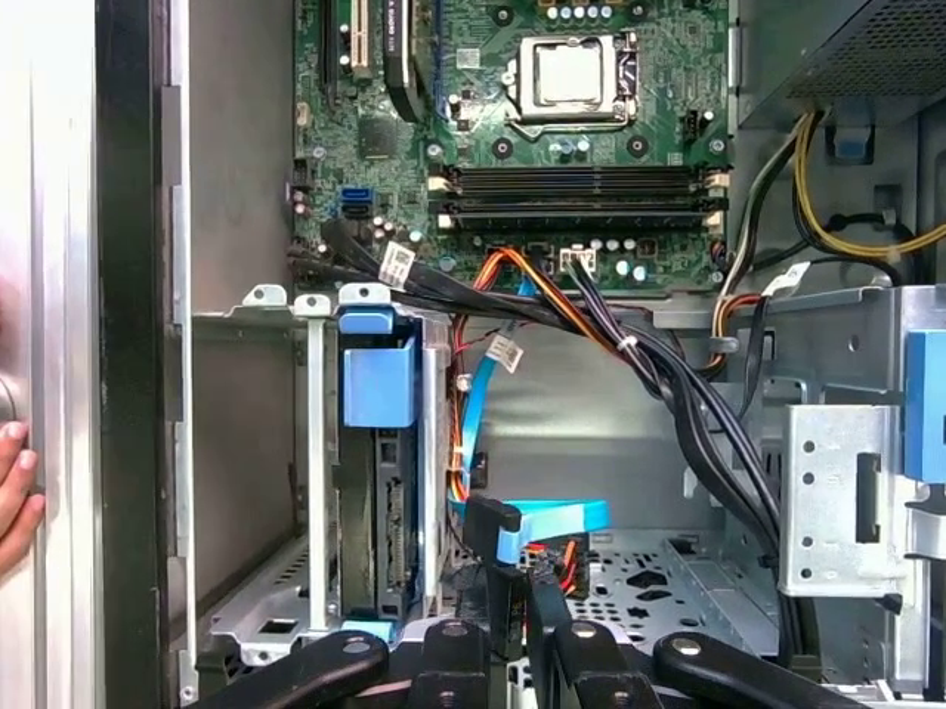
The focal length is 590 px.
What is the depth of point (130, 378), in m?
0.18
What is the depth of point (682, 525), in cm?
34.4
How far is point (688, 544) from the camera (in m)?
0.34
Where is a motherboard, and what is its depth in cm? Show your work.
Position in the image: (550, 129)
Edge pixels: (296, 147), (727, 147)
Span in the image = 727 - 296 = 431 px
Actual span ≈ 24.2 cm
Depth = focal length * actual span / span in the image = 590 * 24.2 / 431 = 33.1 cm
